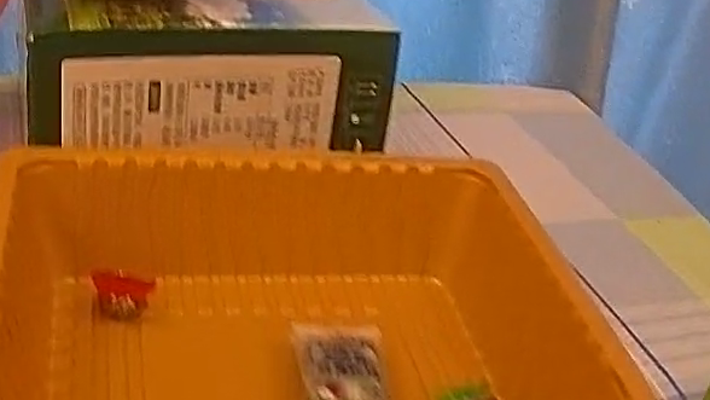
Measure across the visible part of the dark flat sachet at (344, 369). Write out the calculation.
True span ≈ 3.9 cm
Endpoints: (299, 371), (386, 369)
Apparent span = sqrt((386 - 299)^2 + (371 - 369)^2) = 87 px
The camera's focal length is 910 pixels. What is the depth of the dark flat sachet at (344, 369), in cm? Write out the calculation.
Distance = focal length * true span / apparent span = 910 * 3.9 / 87 = 40.8 cm
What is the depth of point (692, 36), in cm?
84.2
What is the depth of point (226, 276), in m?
0.479
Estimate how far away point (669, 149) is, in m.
0.914
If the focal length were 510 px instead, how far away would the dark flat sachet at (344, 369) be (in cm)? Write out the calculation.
Distance = focal length * true span / apparent span = 510 * 3.9 / 87 = 22.9 cm
